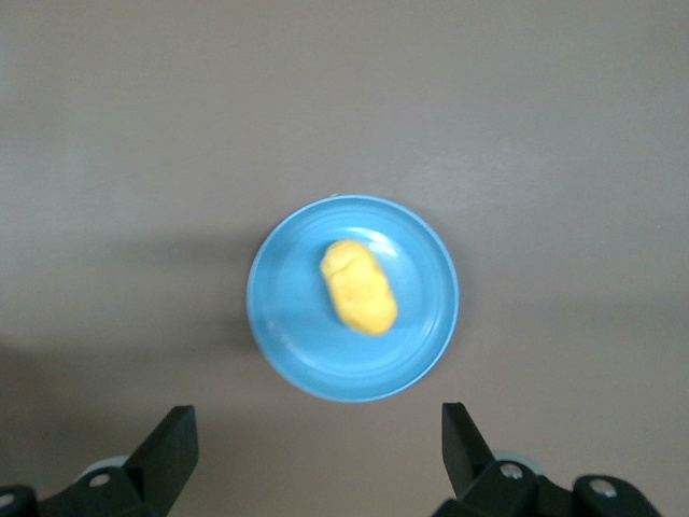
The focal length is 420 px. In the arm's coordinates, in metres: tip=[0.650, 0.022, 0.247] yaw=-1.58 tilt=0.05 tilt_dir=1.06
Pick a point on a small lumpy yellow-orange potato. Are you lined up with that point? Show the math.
Small lumpy yellow-orange potato: pixel (362, 296)
Spot straight below the gripper: (343, 308)
Offset right in the image ~ 0.016 m
Offset up in the image ~ 0.010 m
Image right, in the arm's axes = (cos(yaw), sin(yaw)) = (cos(-1.58), sin(-1.58)) = (-0.009, -1.000)
Image up, in the arm's axes = (-sin(yaw), cos(yaw)) = (1.000, -0.009)
Move = offset right * image right + offset up * image up = 0.016 * (-0.009, -1.000) + 0.010 * (1.000, -0.009) = (0.010, -0.016) m
Target = tip + move = (0.650, 0.022) + (0.010, -0.016) = (0.660, 0.006) m
Distance to move = sqrt(0.010**2 + (-0.016)**2) = 0.019 m
Lined up (within 0.02 m)? 0.019 < 0.02, so yes
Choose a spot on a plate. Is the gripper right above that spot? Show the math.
Plate: pixel (328, 360)
Spot straight below the gripper: (343, 308)
Offset right in the image ~ -0.017 m
Offset up in the image ~ -0.061 m
Image right, in the arm's axes = (cos(yaw), sin(yaw)) = (cos(-1.58), sin(-1.58)) = (-0.009, -1.000)
Image up, in the arm's axes = (-sin(yaw), cos(yaw)) = (1.000, -0.009)
Move = offset right * image right + offset up * image up = -0.017 * (-0.009, -1.000) + (-0.061) * (1.000, -0.009) = (-0.061, 0.018) m
Target = tip + move = (0.650, 0.022) + (-0.061, 0.018) = (0.589, 0.040) m
Distance to move = sqrt((-0.061)**2 + 0.018**2) = 0.064 m
Lined up (within 0.02 m)? 0.064 >= 0.02, so no
